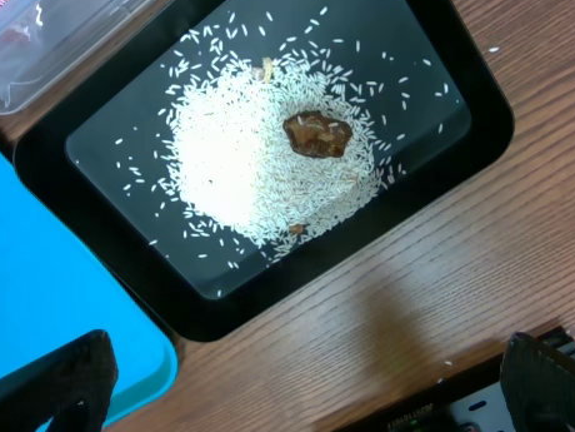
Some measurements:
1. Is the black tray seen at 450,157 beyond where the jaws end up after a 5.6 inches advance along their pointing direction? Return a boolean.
true
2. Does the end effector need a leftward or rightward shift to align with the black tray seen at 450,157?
That's right.
